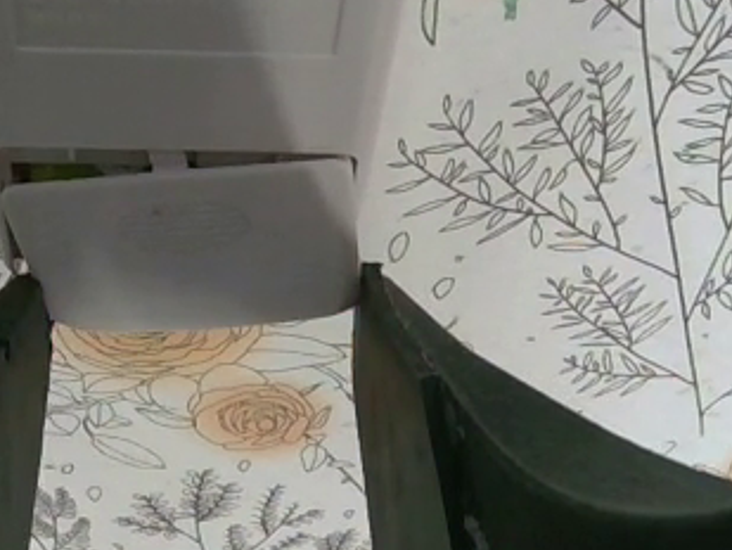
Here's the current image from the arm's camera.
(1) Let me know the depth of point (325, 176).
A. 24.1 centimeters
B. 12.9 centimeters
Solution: B.
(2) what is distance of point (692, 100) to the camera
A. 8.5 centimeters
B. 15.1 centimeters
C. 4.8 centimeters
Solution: B.
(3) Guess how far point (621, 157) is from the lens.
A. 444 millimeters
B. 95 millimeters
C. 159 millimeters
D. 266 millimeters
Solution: C.
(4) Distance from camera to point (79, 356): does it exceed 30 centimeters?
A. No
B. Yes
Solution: A.
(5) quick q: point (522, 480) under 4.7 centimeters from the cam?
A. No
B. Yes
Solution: A.
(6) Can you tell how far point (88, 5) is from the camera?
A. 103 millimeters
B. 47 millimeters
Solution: A.
